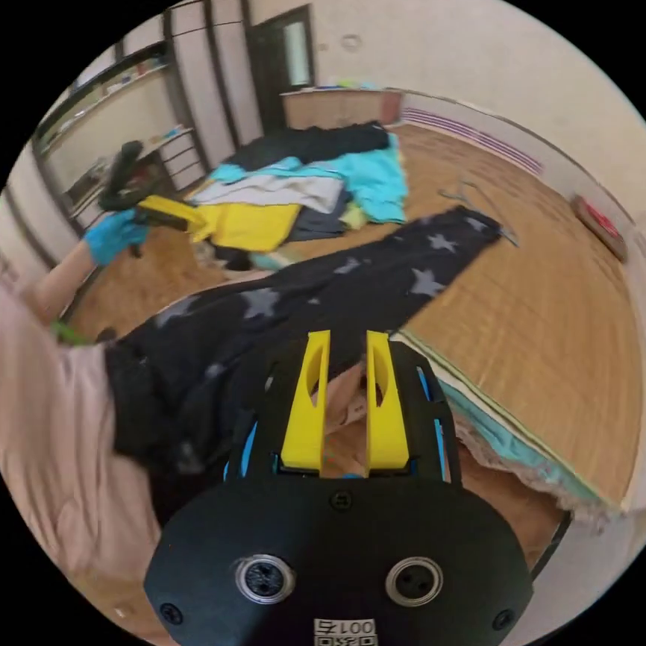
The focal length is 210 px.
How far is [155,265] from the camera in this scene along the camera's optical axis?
4.720ft

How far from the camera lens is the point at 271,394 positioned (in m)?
0.08

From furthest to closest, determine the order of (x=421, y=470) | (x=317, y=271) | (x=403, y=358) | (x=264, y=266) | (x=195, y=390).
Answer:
(x=264, y=266)
(x=317, y=271)
(x=195, y=390)
(x=403, y=358)
(x=421, y=470)

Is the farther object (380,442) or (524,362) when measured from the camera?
(524,362)

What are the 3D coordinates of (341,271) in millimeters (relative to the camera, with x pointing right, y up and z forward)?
(34, 99, 391)

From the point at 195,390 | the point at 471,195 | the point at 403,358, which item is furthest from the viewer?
the point at 471,195

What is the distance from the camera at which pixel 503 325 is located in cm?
33.7

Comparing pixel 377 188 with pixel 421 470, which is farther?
pixel 377 188

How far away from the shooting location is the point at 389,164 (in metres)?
0.52

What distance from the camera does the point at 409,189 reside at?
59.4 centimetres

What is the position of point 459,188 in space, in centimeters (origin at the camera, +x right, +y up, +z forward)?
(52.1, 54.0, 61.6)

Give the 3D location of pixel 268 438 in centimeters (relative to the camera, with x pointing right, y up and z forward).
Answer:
(-1.9, -3.9, 6.3)

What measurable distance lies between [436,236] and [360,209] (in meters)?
0.20

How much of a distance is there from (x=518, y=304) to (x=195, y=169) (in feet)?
10.39

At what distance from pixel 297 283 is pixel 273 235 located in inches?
7.17

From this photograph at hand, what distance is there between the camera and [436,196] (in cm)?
57.5

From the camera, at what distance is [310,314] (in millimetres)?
354

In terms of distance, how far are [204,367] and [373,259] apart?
366 mm

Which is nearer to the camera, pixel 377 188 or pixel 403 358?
pixel 403 358

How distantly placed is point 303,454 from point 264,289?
0.35 metres

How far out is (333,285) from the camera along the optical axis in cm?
37.9

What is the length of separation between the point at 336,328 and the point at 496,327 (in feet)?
1.09

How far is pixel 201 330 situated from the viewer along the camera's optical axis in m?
0.33
